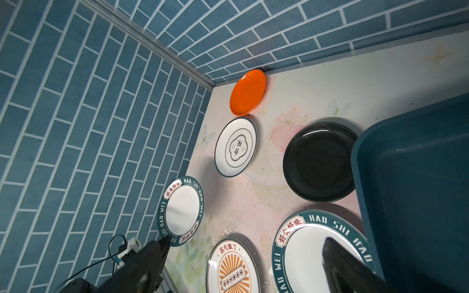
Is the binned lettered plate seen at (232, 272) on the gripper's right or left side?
Left.
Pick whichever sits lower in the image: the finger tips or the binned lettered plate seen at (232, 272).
The binned lettered plate seen at (232, 272).
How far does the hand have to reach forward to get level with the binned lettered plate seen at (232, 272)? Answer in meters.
Around 0.182 meters.
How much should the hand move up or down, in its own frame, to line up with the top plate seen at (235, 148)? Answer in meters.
0.135 meters down.
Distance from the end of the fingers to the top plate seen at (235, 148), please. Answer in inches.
Around 17.1 inches.
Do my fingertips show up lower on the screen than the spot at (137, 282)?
No.
